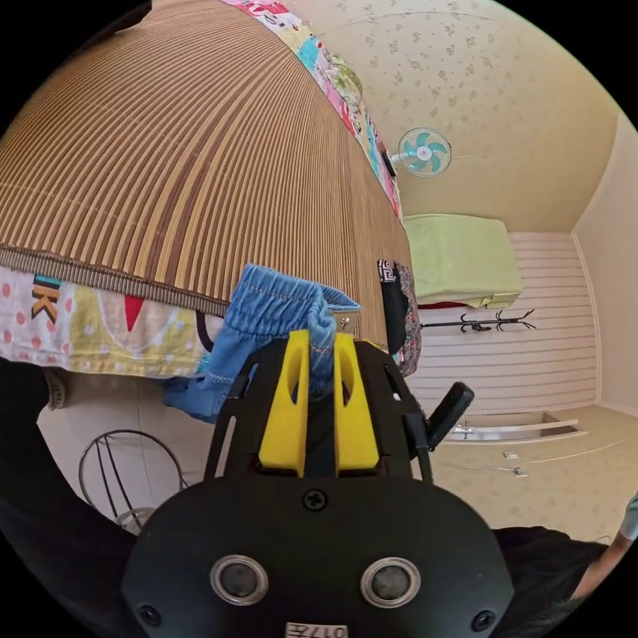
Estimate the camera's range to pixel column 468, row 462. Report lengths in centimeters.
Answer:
About 110 cm.
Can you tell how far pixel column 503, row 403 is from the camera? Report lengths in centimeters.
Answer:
About 199 cm.
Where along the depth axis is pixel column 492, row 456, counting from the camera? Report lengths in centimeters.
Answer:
About 108 cm.
